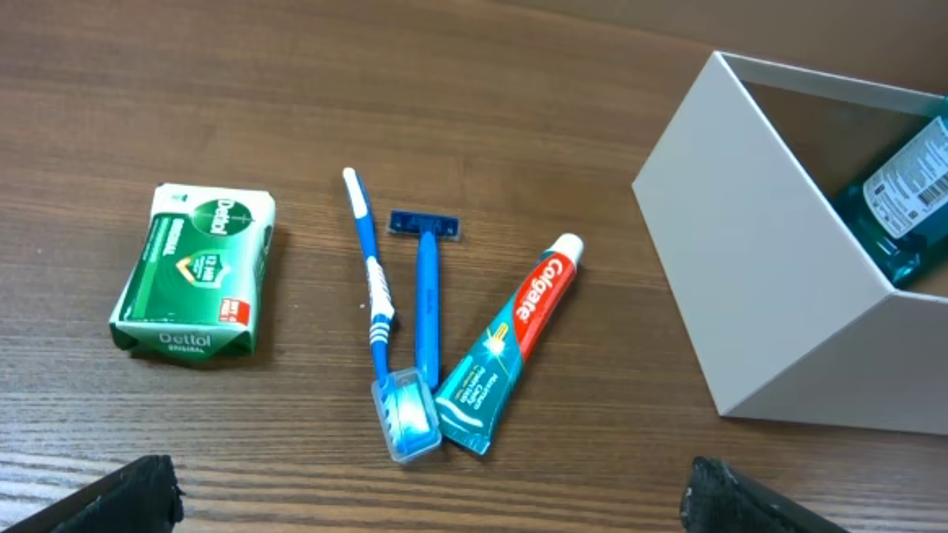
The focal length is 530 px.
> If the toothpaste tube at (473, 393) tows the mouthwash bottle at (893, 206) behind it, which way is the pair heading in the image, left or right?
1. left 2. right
1.
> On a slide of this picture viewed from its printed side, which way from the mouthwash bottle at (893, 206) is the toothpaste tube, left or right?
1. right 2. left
2.
